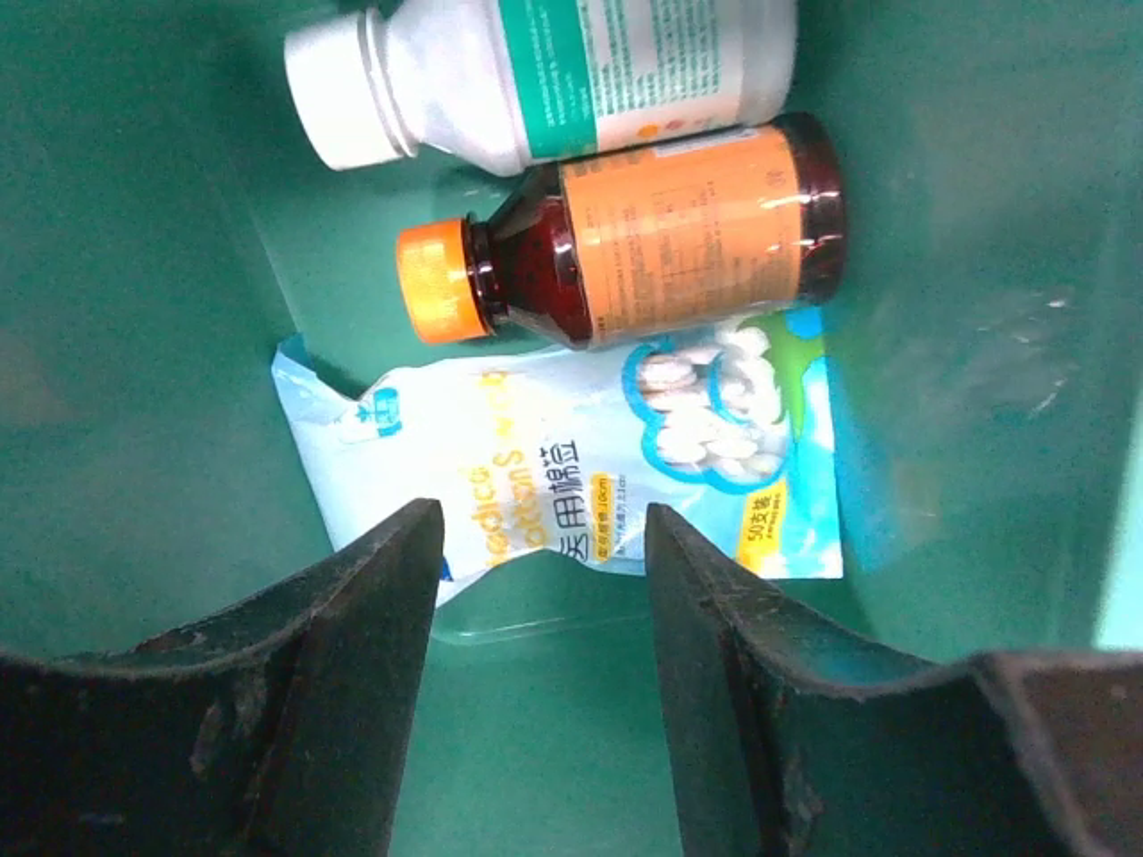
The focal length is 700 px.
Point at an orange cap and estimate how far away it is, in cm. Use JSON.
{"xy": [431, 250], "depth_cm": 15.8}
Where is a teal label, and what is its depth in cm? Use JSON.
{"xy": [542, 27], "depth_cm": 13.0}
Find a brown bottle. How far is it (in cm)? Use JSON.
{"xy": [697, 231], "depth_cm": 15.0}
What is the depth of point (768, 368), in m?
0.186
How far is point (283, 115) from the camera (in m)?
0.171
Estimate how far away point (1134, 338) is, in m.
0.080
